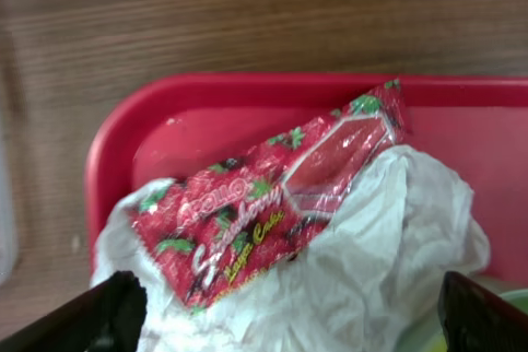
Pushed sideways the long way to the frame's border, which border does the red tray located at column 504, row 128 hit, left or right? Return JSON.
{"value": "left"}
Would panning the wrist camera slightly left bring the red tray located at column 504, row 128 nearer the image centre? Return JSON.
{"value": "no"}
